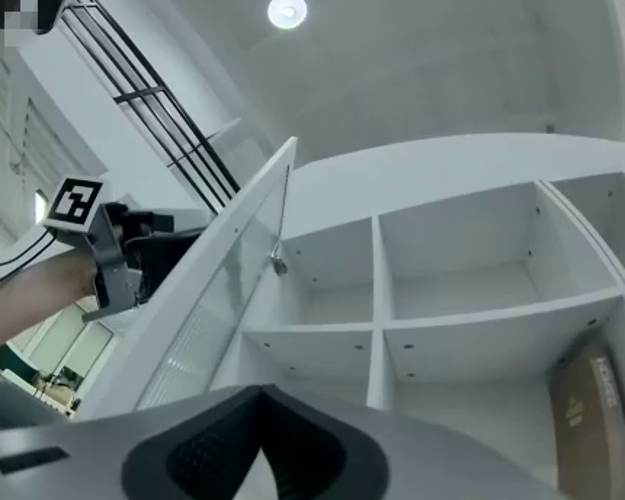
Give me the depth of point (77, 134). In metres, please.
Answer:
It's roughly 0.89 metres from the lens.
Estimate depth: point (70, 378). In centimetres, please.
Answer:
Roughly 287 centimetres from the viewpoint.
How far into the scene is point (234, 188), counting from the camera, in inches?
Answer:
It's roughly 101 inches from the lens.
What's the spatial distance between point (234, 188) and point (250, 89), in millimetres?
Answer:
My estimate is 1978 millimetres.
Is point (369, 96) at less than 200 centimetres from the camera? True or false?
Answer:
False.
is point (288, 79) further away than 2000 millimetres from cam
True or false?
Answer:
True.
